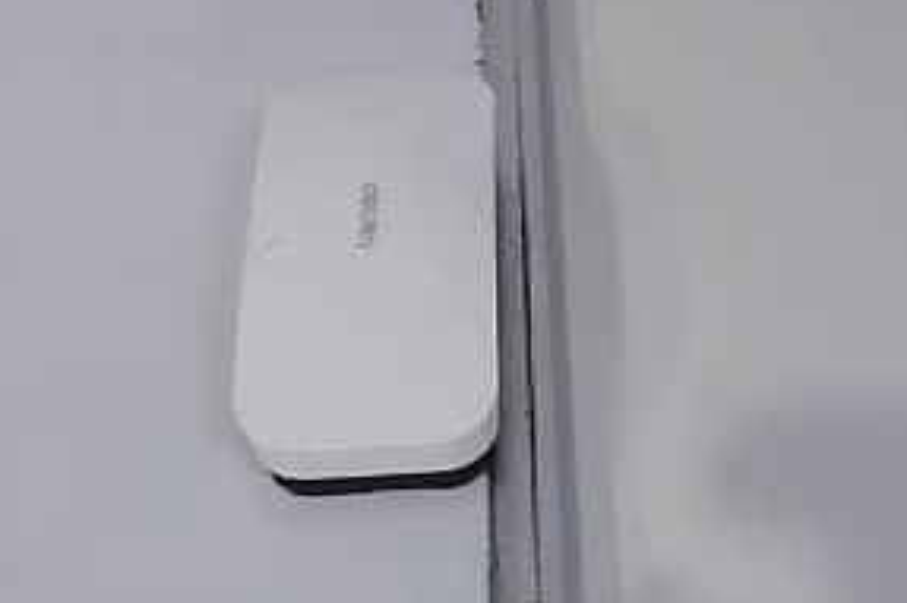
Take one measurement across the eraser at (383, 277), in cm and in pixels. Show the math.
Physical size ≈ 6.2 cm
Opposite edges: (241, 277), (494, 277)
Size in pixels = 494 − 241 = 253 px
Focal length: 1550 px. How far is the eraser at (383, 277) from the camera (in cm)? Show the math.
Distance = focal length × physical size ÷ size in pixels = 1550 × 6.2 ÷ 253 = 38.0 cm
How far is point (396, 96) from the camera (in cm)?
42.5
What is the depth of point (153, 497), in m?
0.374
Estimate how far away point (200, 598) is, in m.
0.356
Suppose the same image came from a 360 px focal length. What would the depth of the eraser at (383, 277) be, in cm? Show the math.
Distance = focal length × physical size ÷ size in pixels = 360 × 6.2 ÷ 253 = 8.8 cm
